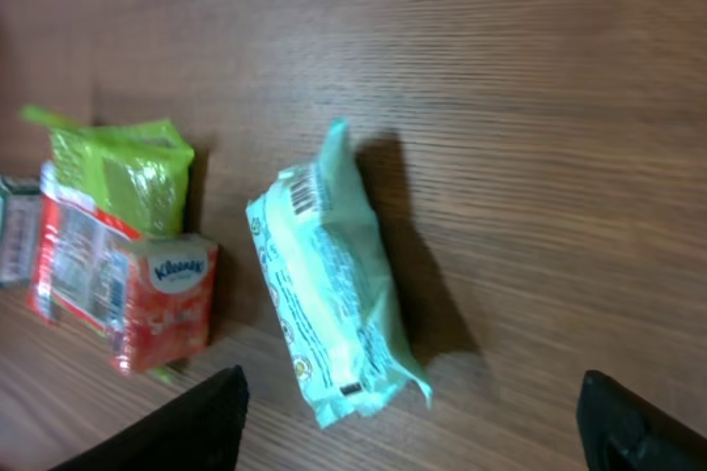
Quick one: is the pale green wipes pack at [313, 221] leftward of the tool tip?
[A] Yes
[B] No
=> A
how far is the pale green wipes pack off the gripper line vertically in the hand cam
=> up by 0.002 m
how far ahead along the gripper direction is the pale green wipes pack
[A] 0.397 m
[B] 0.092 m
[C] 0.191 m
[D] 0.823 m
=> B
